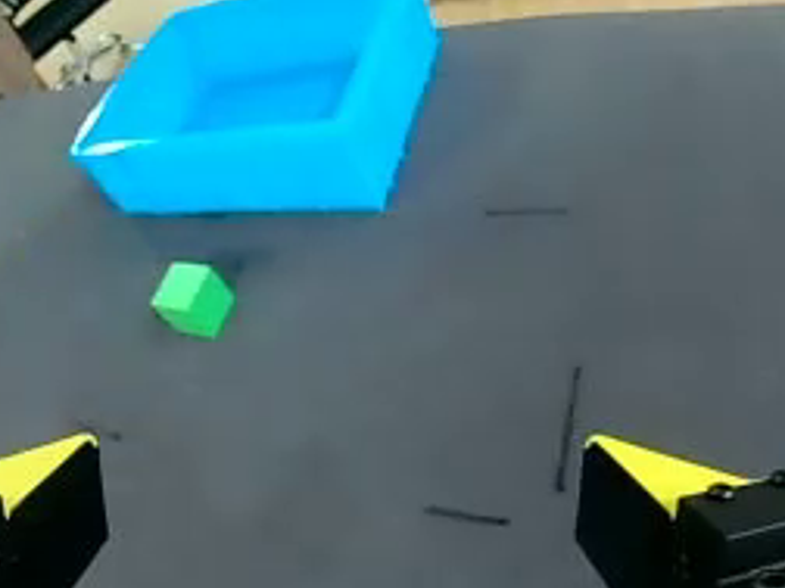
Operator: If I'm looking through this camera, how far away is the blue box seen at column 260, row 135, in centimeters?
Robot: 35.8 centimeters
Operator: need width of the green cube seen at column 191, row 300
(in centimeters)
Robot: 4.6 centimeters
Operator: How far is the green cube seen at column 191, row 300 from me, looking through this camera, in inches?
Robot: 14.1 inches
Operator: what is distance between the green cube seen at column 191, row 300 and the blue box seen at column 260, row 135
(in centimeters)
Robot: 9.9 centimeters
